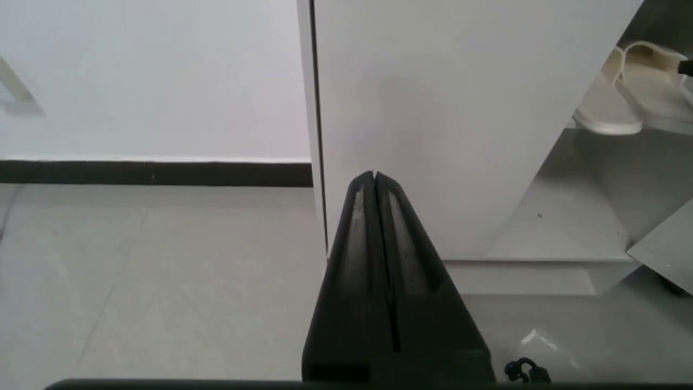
depth of the spot at x=187, y=170 - 75.6 cm
camera-nearest of the spot at x=500, y=211 and the spot at x=327, y=75 - The spot at x=327, y=75
depth to the spot at x=190, y=324 - 62.0 cm
